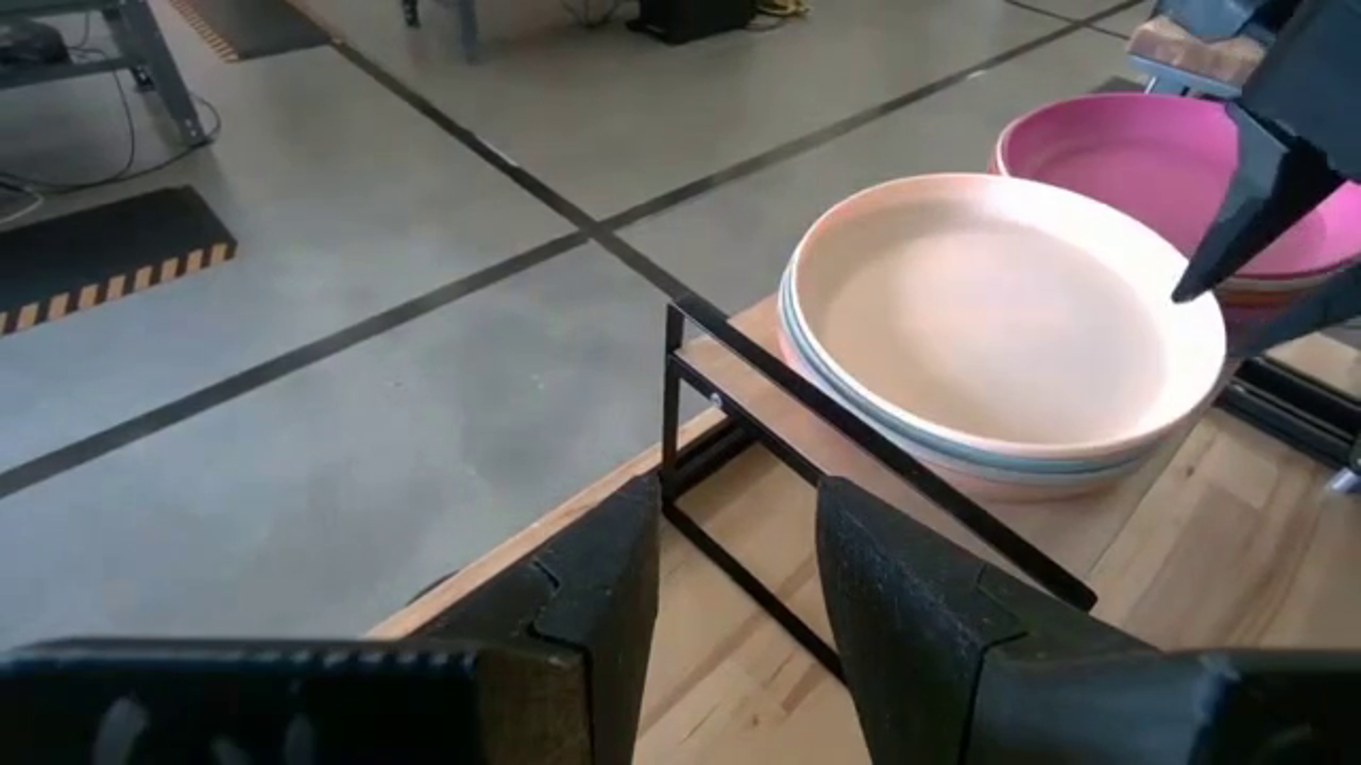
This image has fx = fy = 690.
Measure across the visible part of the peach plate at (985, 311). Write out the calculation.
Physical size: about 18.3 cm
Edge pixels: (791, 261), (1220, 369)
Apparent size = sqrt((1220 - 791)^2 + (369 - 261)^2) = 442 px
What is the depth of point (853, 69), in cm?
343.7
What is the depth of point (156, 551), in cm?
132.4
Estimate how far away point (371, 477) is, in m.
1.482
